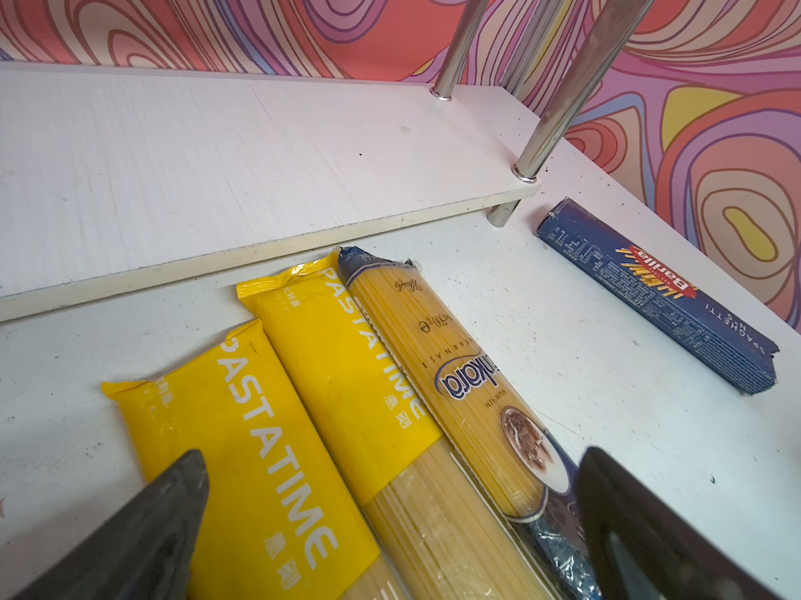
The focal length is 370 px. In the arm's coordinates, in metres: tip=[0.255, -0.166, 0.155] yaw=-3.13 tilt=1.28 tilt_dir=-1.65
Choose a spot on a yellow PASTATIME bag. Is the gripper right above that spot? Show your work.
Yellow PASTATIME bag: at (372, 421)
Going straight down, the gripper lands at: (307, 567)
Gap right in the picture ≈ 0.029 m
Gap up in the picture ≈ 0.068 m
Picture right, in the arm's axes = (cos(yaw), sin(yaw)) = (cos(-3.13), sin(-3.13)) = (-1.000, -0.012)
Picture up, in the arm's axes = (-sin(yaw), cos(yaw)) = (0.012, -1.000)
Move = gap right · picture right + gap up · picture up = 0.029 · (-1.000, -0.012) + 0.068 · (0.012, -1.000) = (-0.028, -0.068) m
Target = tip + move = (0.255, -0.166) + (-0.028, -0.068) = (0.227, -0.234) m
Length of the move = √((-0.028)² + (-0.068)²) = 0.074 m
Lined up (within 0.02 m)? 0.074 ≥ 0.02, so no
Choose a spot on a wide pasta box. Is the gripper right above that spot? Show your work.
Wide pasta box: at (701, 325)
Going straight down, the gripper lands at: (307, 567)
Gap right in the picture ≈ 0.386 m
Gap up in the picture ≈ 0.207 m
Picture right, in the arm's axes = (cos(yaw), sin(yaw)) = (cos(-3.13), sin(-3.13)) = (-1.000, -0.012)
Picture up, in the arm's axes = (-sin(yaw), cos(yaw)) = (0.012, -1.000)
Move = gap right · picture right + gap up · picture up = 0.386 · (-1.000, -0.012) + 0.207 · (0.012, -1.000) = (-0.384, -0.212) m
Target = tip + move = (0.255, -0.166) + (-0.384, -0.212) = (-0.129, -0.378) m
Length of the move = √((-0.384)² + (-0.212)²) = 0.439 m
Lined up (within 0.02 m)? 0.439 ≥ 0.02, so no
